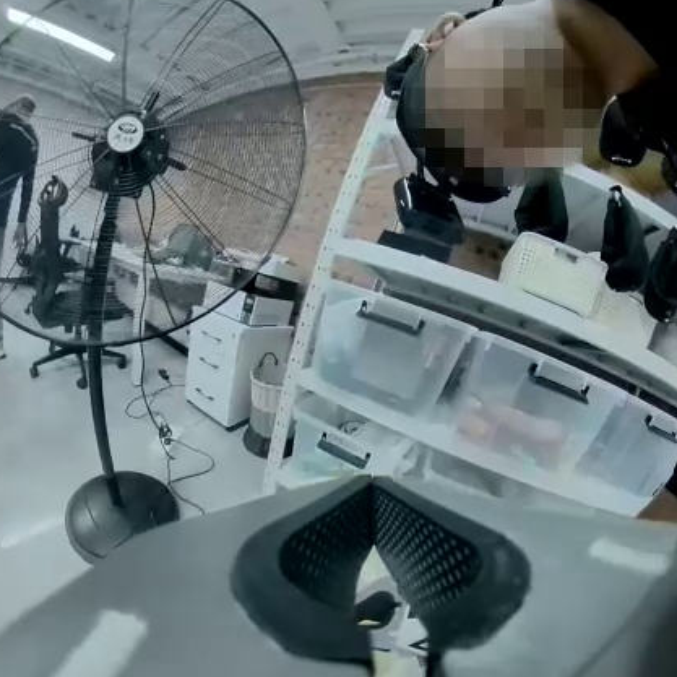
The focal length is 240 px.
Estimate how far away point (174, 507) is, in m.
0.65
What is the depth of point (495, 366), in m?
0.55
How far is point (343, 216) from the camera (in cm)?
66.6
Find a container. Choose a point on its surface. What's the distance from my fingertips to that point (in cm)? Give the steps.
Where the fingertips would meet: at (386, 465), depth ≈ 11.0 cm
Container: at (387, 351), depth ≈ 63.2 cm
Ahead = object depth − fingertip depth = 63.2 − 11.0 = 52.2 cm
Right of the fingertips ≈ 3.6 cm
Down from the fingertips ≈ -5.8 cm
Distance = √(ahead² + right² + down²) = √(52.2² + 3.6² + (-5.8)²) = 52.6 cm
